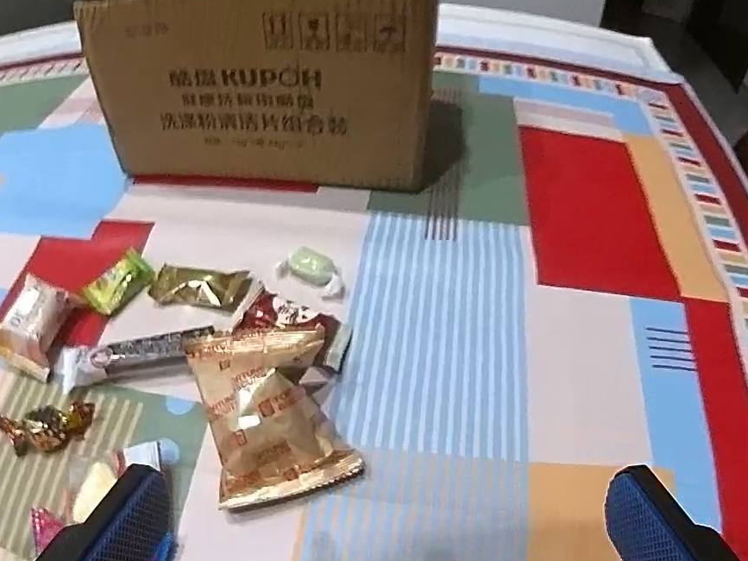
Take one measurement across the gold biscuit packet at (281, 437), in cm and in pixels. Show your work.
True span ≈ 7.7 cm
Endpoints: (258, 330), (294, 496)
Apparent span = sqrt((294 - 258)^2 + (496 - 330)^2) = 170 px
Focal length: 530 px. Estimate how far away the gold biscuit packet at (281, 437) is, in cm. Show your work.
Depth = focal length * true span / apparent span = 530 * 7.7 / 170 = 24.0 cm
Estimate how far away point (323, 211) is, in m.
0.350
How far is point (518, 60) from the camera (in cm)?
52.0
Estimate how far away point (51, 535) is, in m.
0.186
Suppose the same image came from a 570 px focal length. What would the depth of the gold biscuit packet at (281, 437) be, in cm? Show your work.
Depth = focal length * true span / apparent span = 570 * 7.7 / 170 = 25.8 cm
